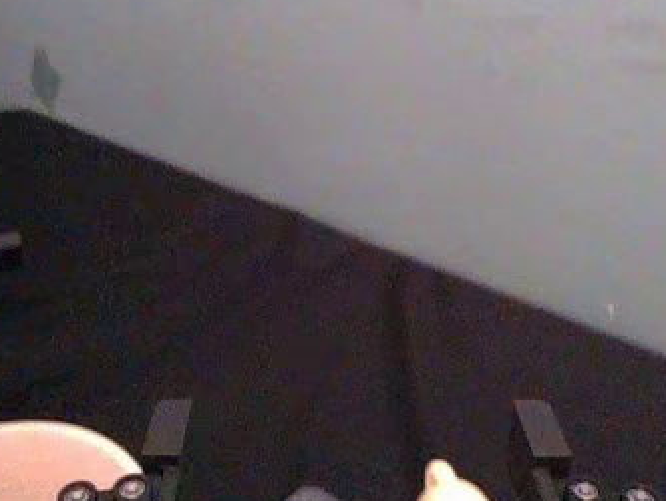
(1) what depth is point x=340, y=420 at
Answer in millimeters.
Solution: I'd estimate 420mm.
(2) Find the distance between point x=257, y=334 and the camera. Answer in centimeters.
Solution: Point x=257, y=334 sits about 48.1cm away.
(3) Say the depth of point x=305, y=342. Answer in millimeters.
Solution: Its depth is about 472mm.
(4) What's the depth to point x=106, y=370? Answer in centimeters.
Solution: Point x=106, y=370 sits about 46.8cm away.
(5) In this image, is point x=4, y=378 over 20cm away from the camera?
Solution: Yes.
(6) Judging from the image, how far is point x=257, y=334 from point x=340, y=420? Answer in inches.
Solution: My estimate is 3.4in.
